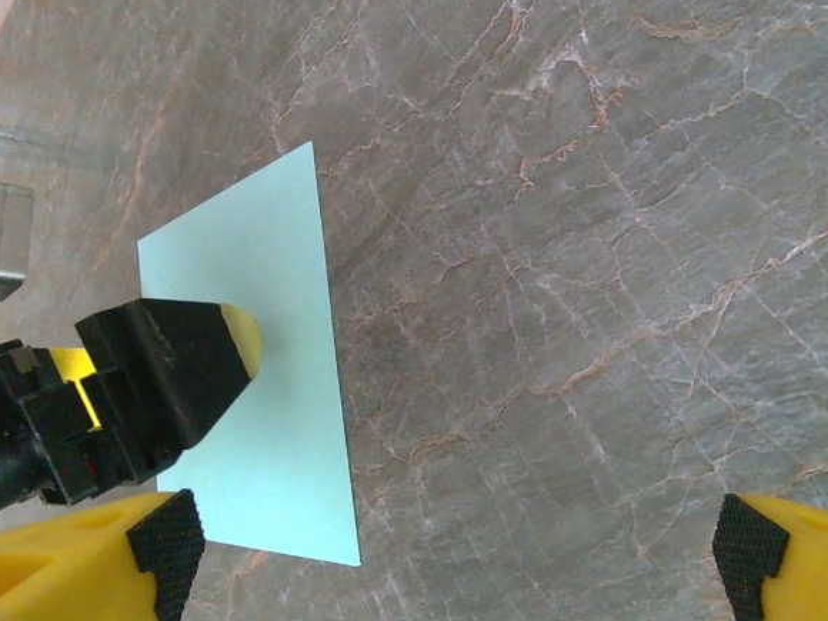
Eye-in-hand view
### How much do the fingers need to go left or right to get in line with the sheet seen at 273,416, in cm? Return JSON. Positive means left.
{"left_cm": 9}

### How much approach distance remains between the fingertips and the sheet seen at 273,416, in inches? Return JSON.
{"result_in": 6}

